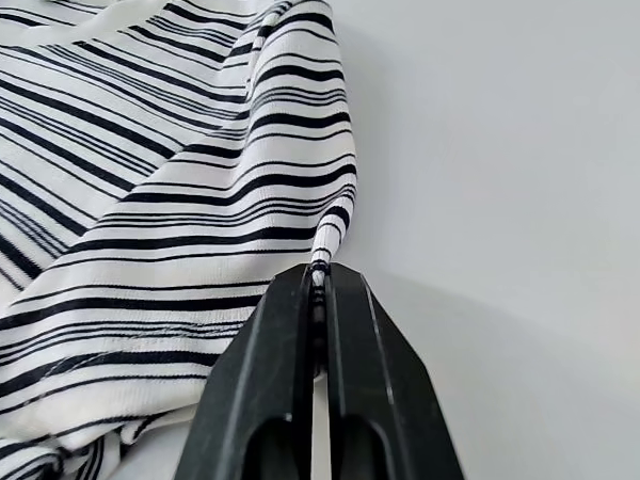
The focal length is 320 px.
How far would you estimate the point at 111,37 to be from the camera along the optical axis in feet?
0.53

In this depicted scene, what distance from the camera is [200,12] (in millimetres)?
165

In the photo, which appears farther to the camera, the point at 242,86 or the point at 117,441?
the point at 242,86

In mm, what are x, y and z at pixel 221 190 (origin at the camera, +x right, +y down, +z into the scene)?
(-37, -19, 123)

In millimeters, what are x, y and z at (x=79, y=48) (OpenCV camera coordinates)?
(-116, -92, 159)

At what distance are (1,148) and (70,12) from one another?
8.4 centimetres

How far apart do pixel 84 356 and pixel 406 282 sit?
10.5 centimetres

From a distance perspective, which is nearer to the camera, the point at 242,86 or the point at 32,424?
the point at 32,424

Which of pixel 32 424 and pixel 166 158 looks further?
pixel 166 158

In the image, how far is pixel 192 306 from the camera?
0.338 feet

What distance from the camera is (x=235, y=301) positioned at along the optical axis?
0.10 metres

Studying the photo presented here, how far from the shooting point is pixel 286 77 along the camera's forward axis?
5.06 inches

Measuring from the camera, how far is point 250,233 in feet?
0.36

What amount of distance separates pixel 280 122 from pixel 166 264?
0.212 feet

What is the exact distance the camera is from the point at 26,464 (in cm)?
8.1

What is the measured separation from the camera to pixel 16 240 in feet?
0.38

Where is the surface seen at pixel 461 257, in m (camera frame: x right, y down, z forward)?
(0.055, 0.007, 0.125)

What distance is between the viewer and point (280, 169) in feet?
0.38

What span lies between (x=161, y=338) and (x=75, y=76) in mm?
132

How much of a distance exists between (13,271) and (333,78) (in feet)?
0.45

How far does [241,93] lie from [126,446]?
0.443 ft
